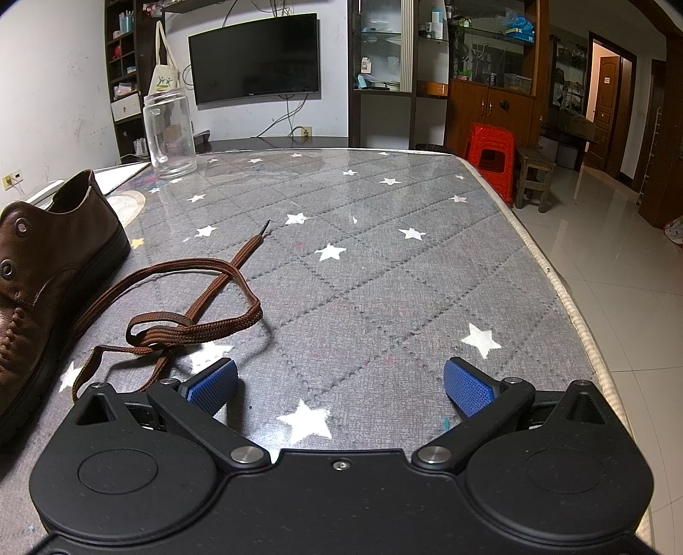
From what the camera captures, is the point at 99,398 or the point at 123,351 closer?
the point at 99,398

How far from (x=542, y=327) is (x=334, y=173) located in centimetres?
32.2

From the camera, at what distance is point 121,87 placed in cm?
176.8

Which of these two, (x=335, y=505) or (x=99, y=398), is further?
(x=99, y=398)

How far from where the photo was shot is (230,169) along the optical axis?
452 mm

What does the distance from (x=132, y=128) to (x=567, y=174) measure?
4.443 metres

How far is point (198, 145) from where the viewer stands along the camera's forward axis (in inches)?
87.83

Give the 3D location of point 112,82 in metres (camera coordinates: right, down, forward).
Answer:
(-1.891, -1.660, 1.703)

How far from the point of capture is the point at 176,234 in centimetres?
28.5

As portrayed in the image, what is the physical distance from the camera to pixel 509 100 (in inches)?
69.82

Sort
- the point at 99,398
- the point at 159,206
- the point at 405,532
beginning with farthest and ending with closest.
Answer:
the point at 159,206, the point at 99,398, the point at 405,532

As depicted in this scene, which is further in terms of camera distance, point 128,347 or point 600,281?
point 600,281

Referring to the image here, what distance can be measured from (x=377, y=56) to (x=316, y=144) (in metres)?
0.739

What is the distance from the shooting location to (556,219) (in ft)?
6.170

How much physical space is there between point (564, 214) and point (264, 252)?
2.491 metres

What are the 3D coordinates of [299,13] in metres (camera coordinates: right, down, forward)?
(-0.299, -1.902, 1.626)

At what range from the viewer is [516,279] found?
229 mm

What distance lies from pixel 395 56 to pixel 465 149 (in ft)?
2.651

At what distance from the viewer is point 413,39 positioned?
1389 mm

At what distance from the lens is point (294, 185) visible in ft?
1.227

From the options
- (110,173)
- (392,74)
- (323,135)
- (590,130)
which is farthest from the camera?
(590,130)

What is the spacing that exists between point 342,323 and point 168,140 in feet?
1.389

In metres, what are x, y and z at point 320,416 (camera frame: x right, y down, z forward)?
(-0.010, 0.063, 0.142)
